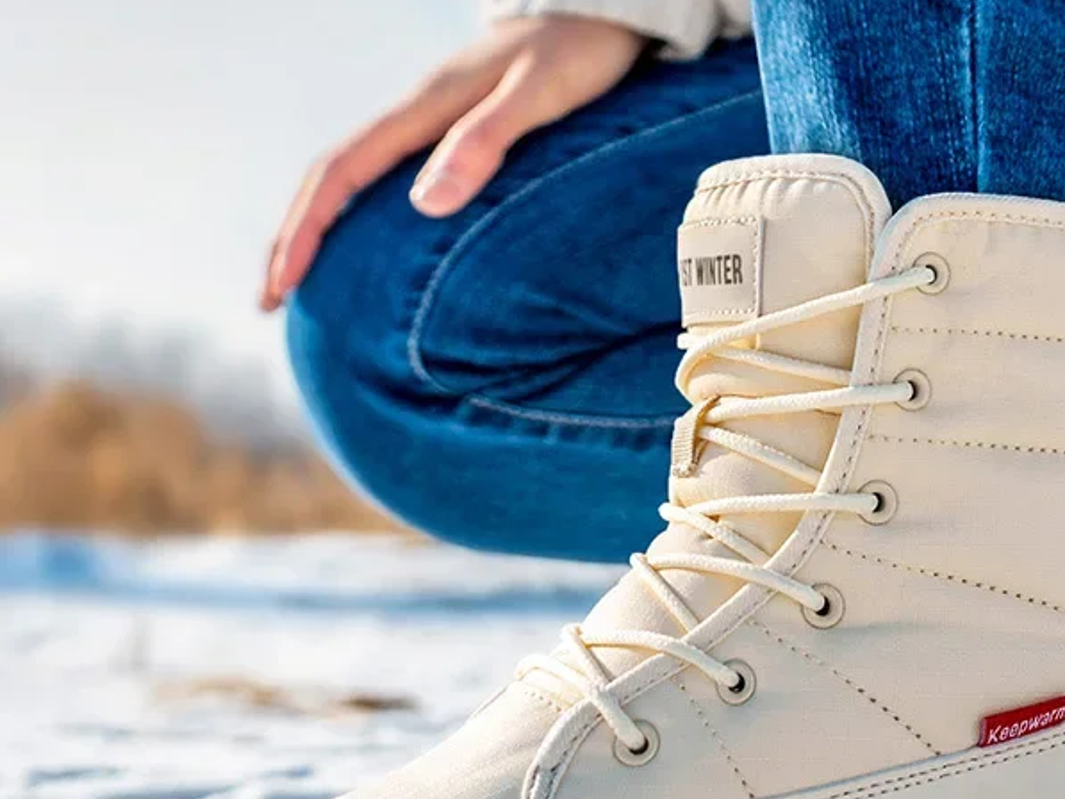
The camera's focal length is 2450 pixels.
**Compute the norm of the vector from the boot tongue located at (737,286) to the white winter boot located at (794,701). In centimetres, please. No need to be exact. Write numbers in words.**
eleven centimetres

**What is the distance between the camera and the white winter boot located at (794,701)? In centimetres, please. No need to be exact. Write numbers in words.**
sixty-three centimetres

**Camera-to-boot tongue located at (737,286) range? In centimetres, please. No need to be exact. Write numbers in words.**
sixty-five centimetres

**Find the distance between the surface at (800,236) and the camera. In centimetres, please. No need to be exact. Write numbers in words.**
sixty-three centimetres

